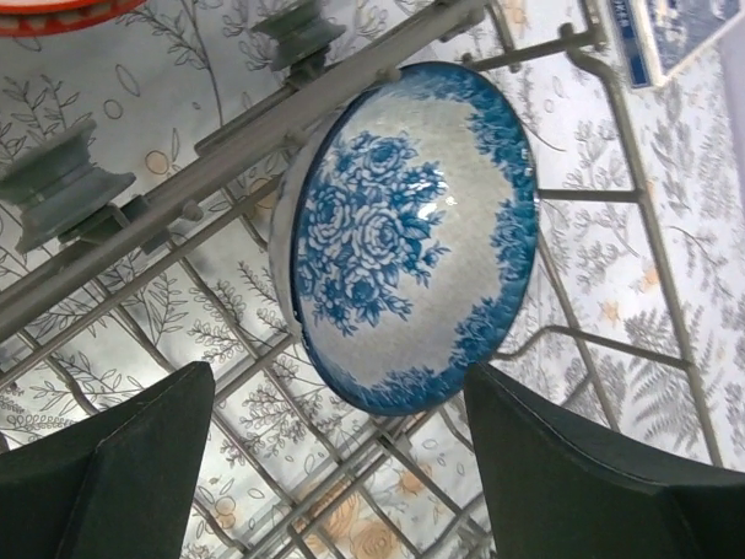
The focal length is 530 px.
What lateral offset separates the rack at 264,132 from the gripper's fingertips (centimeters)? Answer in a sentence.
Relative to the jaws, the side-to-side position of the rack at 264,132 is 1.7 cm left.
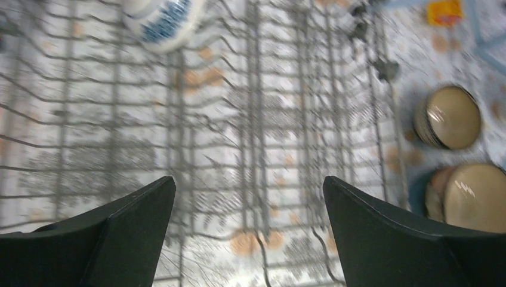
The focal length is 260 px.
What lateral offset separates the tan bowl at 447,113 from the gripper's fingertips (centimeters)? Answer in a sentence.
Relative to the jaws, the side-to-side position of the tan bowl at 447,113 is 33.2 cm right.
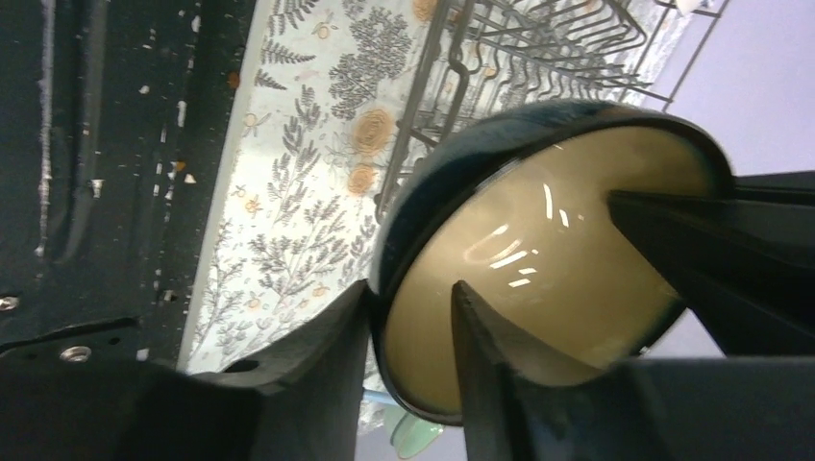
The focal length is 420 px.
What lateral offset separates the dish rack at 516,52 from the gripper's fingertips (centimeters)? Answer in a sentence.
Relative to the jaws, the side-to-side position of the dish rack at 516,52 is 10.5 cm right.
